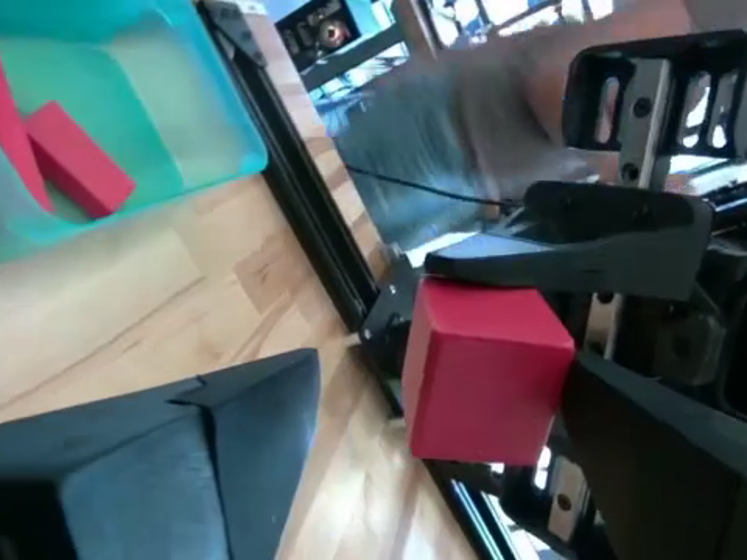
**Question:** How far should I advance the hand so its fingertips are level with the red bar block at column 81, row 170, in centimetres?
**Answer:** 17.2 centimetres.

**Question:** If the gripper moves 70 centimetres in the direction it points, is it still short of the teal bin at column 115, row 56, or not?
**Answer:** no

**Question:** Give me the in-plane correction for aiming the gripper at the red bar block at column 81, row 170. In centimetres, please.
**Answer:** I'd say 17.5 centimetres to the left and 2.3 centimetres up.

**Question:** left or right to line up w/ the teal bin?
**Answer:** Hmm, left.

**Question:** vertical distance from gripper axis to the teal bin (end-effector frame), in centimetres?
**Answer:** Estimate: 8.5 centimetres up.

